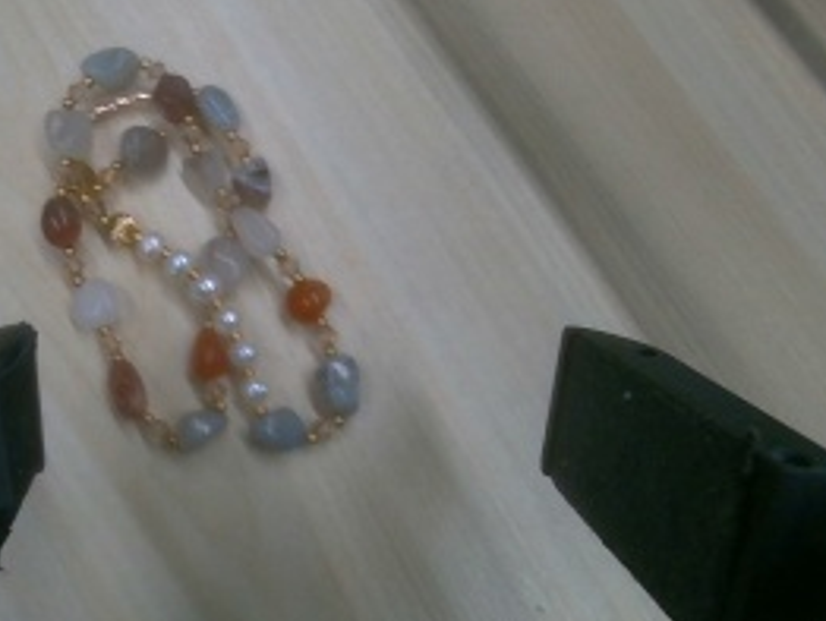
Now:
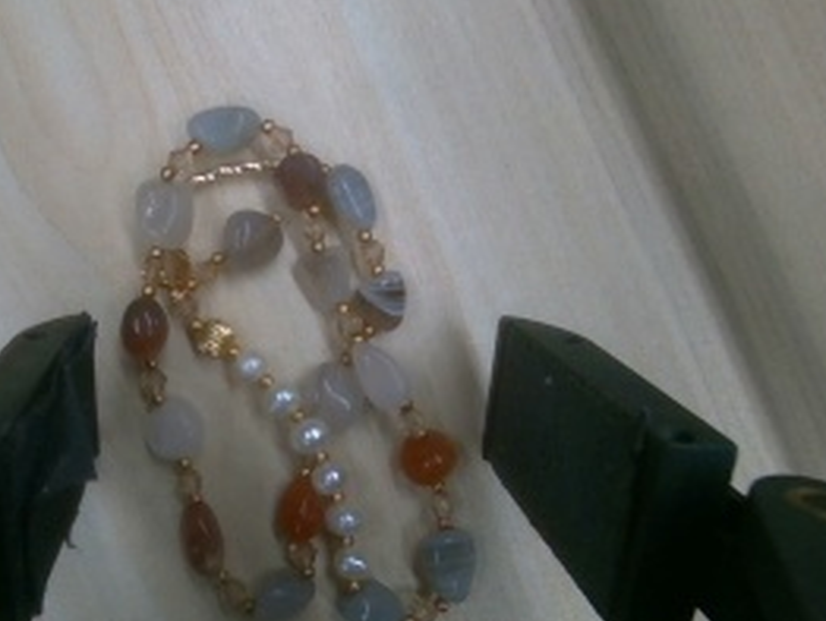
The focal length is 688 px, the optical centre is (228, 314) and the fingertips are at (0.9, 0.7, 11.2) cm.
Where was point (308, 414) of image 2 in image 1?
[202, 272]
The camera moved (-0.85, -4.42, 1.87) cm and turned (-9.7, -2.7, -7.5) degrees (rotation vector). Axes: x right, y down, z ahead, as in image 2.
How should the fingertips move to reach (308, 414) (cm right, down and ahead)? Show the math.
Same point in image 1: (202, 272)
Lens distortion: small
Without the rotation = (202, 272) rotated by (9.7, 2.7, 7.5) degrees = (248, 152)
Disparity in y = 152 - 414 = -262 px
Pixels from centre = 152 - 314 = -162 px
Depth = (focal length * move down - pixels from centre * move ahead) / disparity = (688 * (-4.42) - (-162) * 1.87) / (-262) = (-3040.96 - (-302.94)) / (-262) = -2738.02 / (-262) = 10.5 cm
Right of the camera = (x - centre x) * depth / focal length = (308 - 228) * 10.5 / 688 = 1.2 cm
Down from the camera = (y - centre y) * depth / focal length = (414 - 314) * 10.5 / 688 = 1.5 cm
Offset = (right, down, depth) - fingertips = (1.2, 1.5, 10.5) - (0.9, 0.7, 11.2) = (0.3, 0.8, -0.7) cm
Between the fingers? yes
